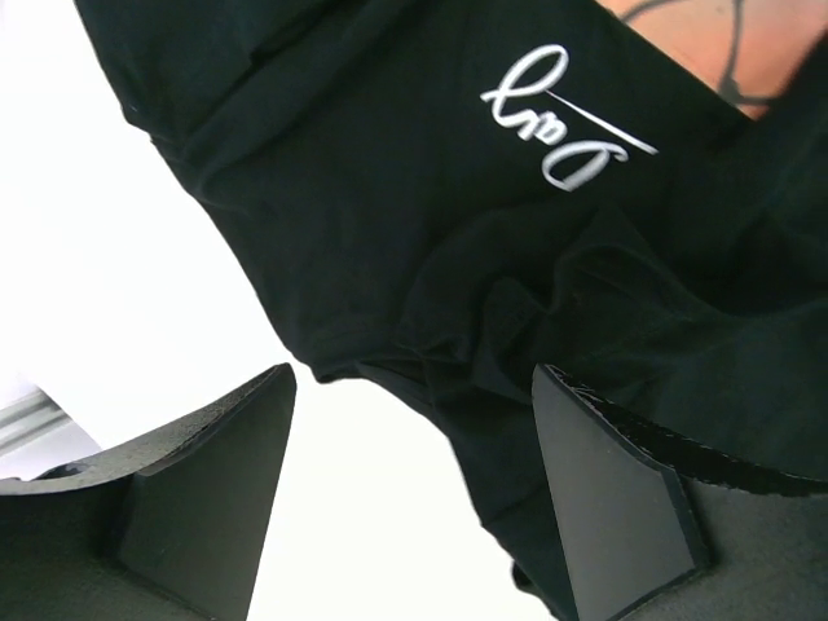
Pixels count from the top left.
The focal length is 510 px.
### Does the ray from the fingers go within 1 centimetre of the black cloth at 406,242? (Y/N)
N.

